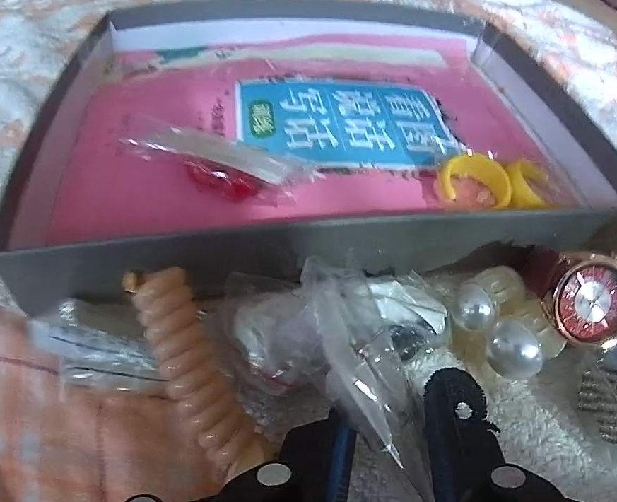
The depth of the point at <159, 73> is 0.264 m.
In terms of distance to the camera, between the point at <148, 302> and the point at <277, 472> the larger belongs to the point at <148, 302>.
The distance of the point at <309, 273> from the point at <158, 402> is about 0.068 m.
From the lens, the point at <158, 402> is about 0.135 m away.
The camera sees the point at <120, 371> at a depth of 0.127 m.
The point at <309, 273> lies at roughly 0.142 m from the camera.
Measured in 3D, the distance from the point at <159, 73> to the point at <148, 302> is 0.207 m.
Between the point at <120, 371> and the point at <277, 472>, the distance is 0.077 m.
